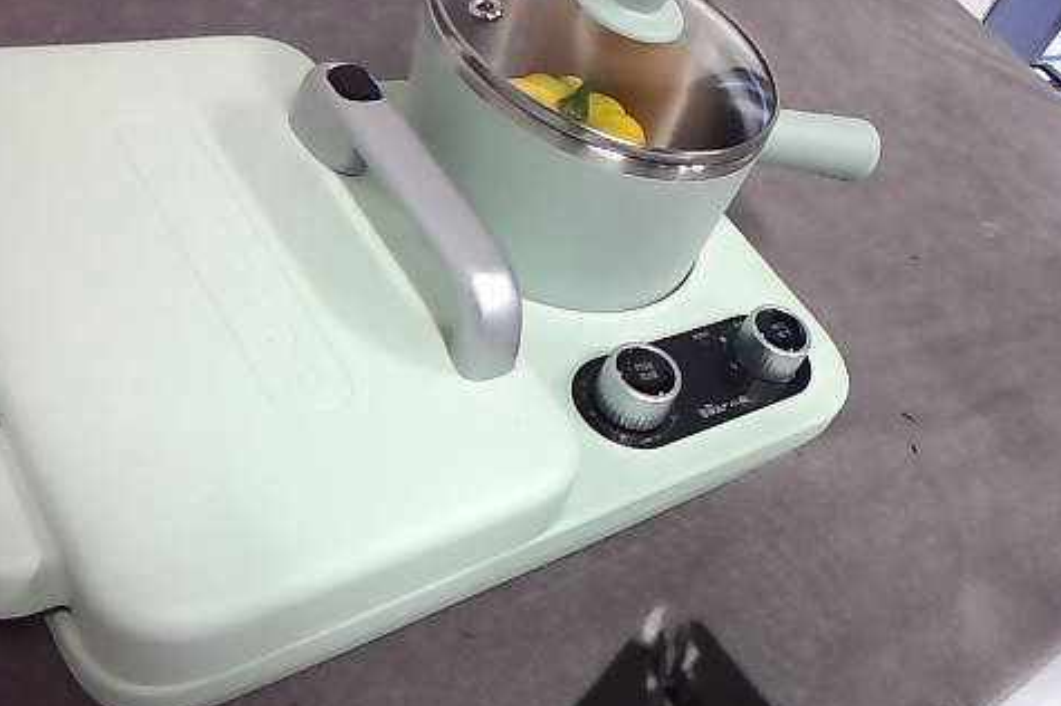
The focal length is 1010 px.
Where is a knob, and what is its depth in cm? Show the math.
Pixel: (637, 380)
Edge pixels: (617, 425), (656, 347)
Size in the image = sqrt((656 - 617)^2 + (425 - 347)^2) = 87 px
True size ≈ 3.8 cm
Distance from the camera = focal length * true size / size in the image = 1010 * 3.8 / 87 = 44.1 cm
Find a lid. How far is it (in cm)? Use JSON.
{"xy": [581, 32], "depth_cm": 42.3}
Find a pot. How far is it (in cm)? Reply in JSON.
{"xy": [588, 99], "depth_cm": 44.6}
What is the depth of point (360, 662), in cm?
37.3
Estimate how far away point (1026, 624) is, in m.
0.518
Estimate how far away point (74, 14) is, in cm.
52.9
